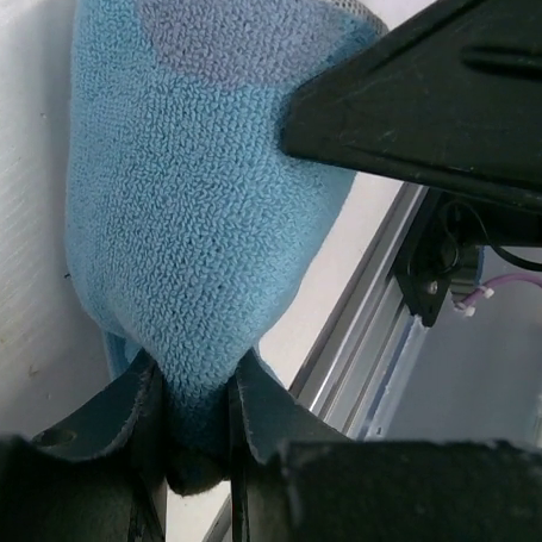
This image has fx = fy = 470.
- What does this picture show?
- It shows a close-up of a gripper holding a bunched piece of terry-like fabric over a light surface beside a metal rail.
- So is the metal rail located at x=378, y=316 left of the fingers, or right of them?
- right
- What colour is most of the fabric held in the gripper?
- Most of the fabric is light blue.
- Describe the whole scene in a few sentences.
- Dark gripper fingers at the bottom of the view are pinching a piece of soft, looped cloth above a pale surface. Another dark, tapered part reaches in from the upper right. A metal rail runs diagonally along the edge of the surface, with a black bracket and some cables beyond it.
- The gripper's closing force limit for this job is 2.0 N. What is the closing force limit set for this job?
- The closing force limit is 2.0 N.
